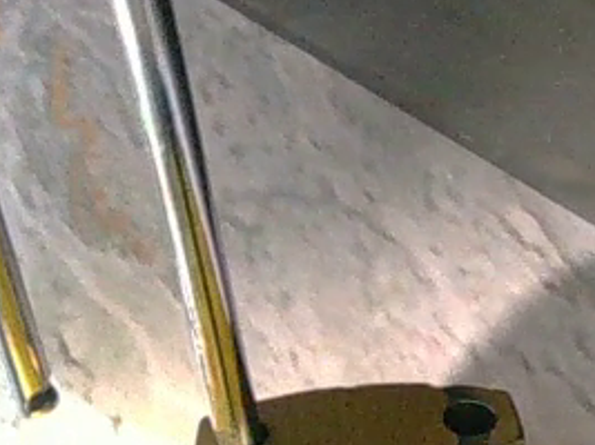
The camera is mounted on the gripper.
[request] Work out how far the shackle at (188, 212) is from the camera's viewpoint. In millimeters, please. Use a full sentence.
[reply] The range from the camera to the shackle at (188, 212) is 70 mm.
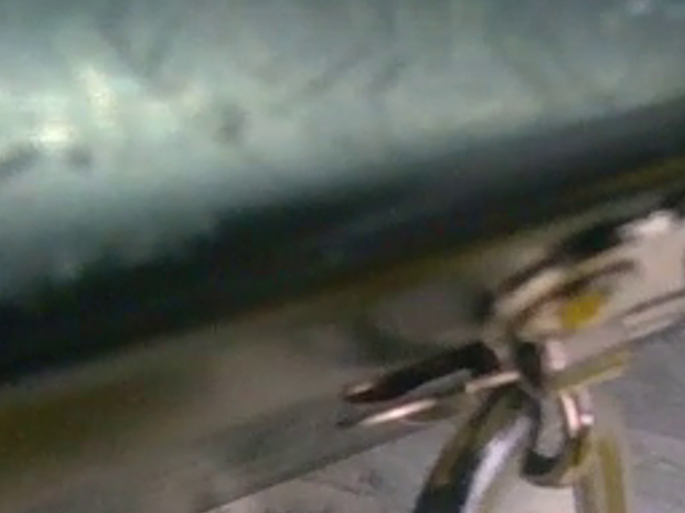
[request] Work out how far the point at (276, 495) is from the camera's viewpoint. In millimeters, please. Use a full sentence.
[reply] The range from the camera to the point at (276, 495) is 111 mm.
